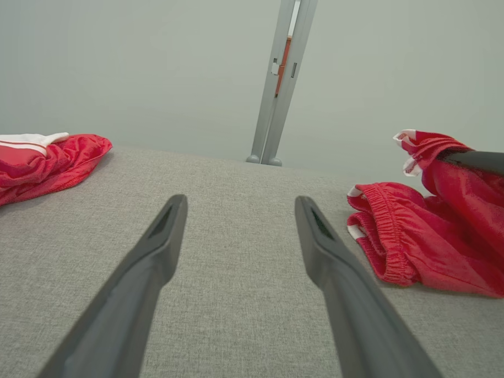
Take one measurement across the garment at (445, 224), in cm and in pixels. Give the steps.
Actual size ~ 14.7 cm
Opposite edges: (437, 289), (456, 140)
Size in the image = sqrt((456 - 437)**2 + (289 - 140)**2) = 150 px
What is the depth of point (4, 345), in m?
0.166
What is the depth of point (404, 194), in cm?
28.4
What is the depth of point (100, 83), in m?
0.665
